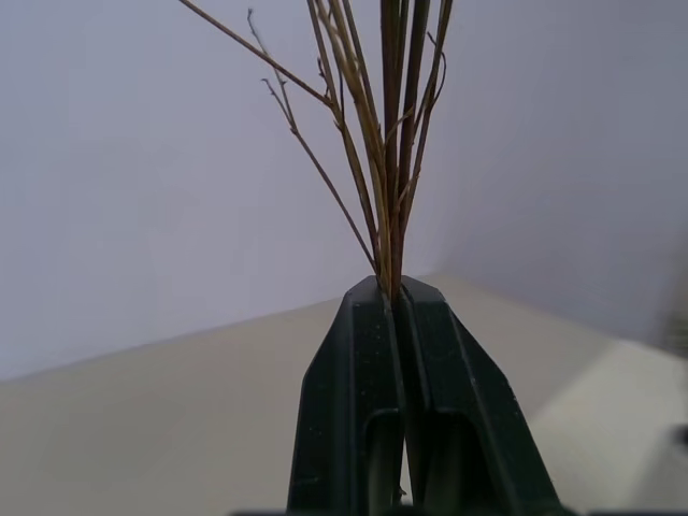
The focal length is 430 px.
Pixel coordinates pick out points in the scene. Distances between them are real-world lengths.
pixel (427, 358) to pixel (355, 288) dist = 2.4cm
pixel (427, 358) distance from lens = 6.7cm
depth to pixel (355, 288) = 8.6cm
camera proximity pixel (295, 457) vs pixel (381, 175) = Pixel (295, 457)
